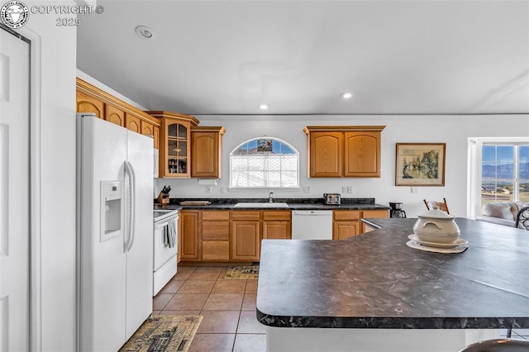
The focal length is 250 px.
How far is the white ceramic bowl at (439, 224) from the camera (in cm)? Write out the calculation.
Edge pixels: (412, 229), (460, 229)
Physical span ~ 25.2 cm
Span in the image = 460 - 412 = 48 px
Distance = focal length * physical span / span in the image = 250 * 25.2 / 48 = 131.2 cm
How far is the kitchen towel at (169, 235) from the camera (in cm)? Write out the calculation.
Edge pixels: (170, 219), (170, 248)
Physical span ~ 35.4 cm
Span in the image = 248 - 219 = 29 px
Distance = focal length * physical span / span in the image = 250 * 35.4 / 29 = 305.2 cm
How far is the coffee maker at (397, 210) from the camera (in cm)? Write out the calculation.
Edge pixels: (390, 213), (406, 213)
Physical span ~ 25.9 cm
Span in the image = 406 - 390 = 16 px
Distance = focal length * physical span / span in the image = 250 * 25.9 / 16 = 404.7 cm
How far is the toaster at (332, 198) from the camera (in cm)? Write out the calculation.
Edge pixels: (323, 199), (341, 199)
Physical span ~ 27.9 cm
Span in the image = 341 - 323 = 18 px
Distance = focal length * physical span / span in the image = 250 * 27.9 / 18 = 387.5 cm
